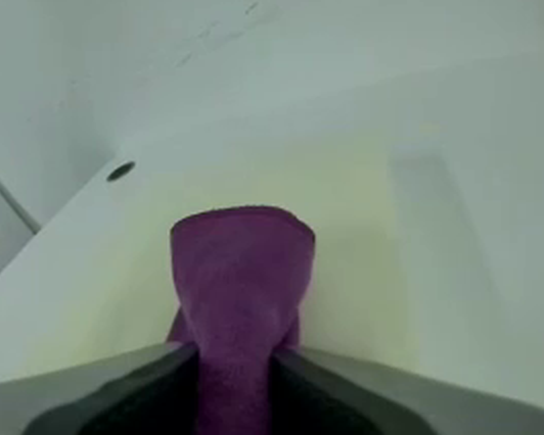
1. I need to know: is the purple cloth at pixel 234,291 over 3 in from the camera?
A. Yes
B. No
A. Yes
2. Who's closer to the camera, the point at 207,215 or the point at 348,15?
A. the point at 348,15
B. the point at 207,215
B. the point at 207,215
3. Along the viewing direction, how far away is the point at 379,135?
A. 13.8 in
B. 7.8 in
A. 13.8 in
